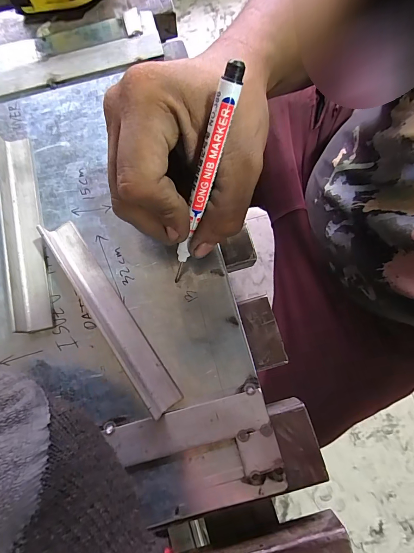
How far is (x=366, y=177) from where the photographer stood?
37.1 centimetres

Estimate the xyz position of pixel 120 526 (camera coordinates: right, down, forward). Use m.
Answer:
(-0.037, 0.106, 0.129)

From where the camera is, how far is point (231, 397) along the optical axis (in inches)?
8.11

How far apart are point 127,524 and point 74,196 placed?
0.209 meters

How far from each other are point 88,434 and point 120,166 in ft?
0.442

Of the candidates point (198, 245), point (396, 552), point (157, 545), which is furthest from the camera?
point (396, 552)

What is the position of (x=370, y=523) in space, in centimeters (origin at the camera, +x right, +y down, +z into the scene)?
(48.5, 73.9, 94.5)

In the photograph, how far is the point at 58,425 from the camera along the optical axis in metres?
0.145

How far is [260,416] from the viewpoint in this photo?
20.2cm

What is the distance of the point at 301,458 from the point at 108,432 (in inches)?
4.91

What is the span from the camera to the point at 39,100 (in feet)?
0.834

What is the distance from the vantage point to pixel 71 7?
0.881 ft

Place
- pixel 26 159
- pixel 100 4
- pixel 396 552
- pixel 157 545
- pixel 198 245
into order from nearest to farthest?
pixel 157 545 → pixel 198 245 → pixel 26 159 → pixel 100 4 → pixel 396 552

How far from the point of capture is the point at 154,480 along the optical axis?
0.196 m

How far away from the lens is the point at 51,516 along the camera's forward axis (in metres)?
0.120

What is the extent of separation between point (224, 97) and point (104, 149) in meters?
0.126

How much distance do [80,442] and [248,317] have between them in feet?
0.421

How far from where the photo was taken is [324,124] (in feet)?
1.859

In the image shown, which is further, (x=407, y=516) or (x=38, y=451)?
(x=407, y=516)

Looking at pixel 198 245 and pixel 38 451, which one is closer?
pixel 38 451

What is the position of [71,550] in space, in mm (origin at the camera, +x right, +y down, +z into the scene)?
(-52, 105, 116)

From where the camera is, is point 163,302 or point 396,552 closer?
point 163,302

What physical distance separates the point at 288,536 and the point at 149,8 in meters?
0.413
